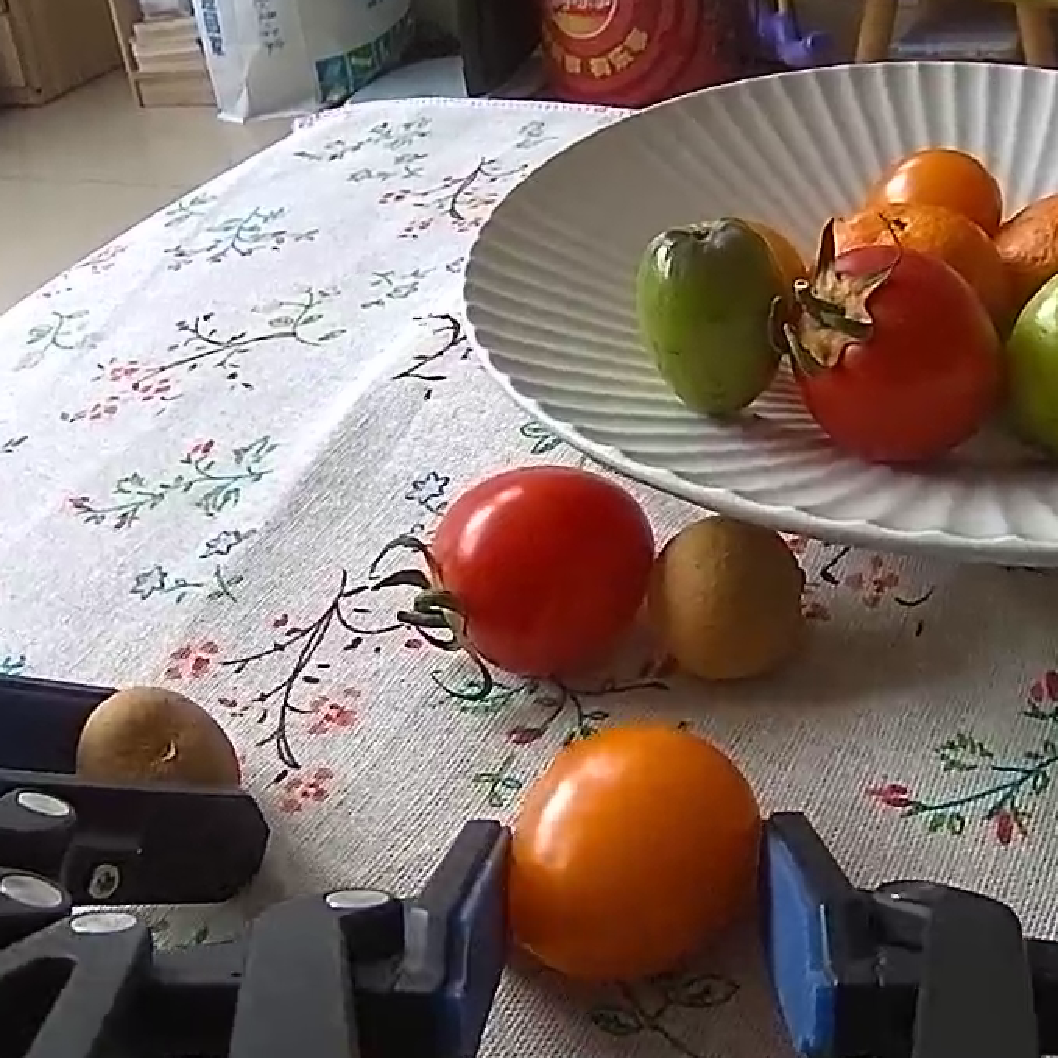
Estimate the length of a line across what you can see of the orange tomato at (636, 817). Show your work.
Actual span ≈ 3.2 cm
Opposite edges: (627, 983), (642, 723)
Span in the image = √((642 - 627)² + (983 - 723)²) = 260 px
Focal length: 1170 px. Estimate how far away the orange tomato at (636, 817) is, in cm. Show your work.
Distance = focal length × actual span / span in the image = 1170 × 3.2 / 260 = 14.4 cm
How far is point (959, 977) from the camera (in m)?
0.081
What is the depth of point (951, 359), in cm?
18.5
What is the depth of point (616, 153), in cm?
27.7
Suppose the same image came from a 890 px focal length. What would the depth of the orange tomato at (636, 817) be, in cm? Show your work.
Distance = focal length × actual span / span in the image = 890 × 3.2 / 260 = 11.0 cm
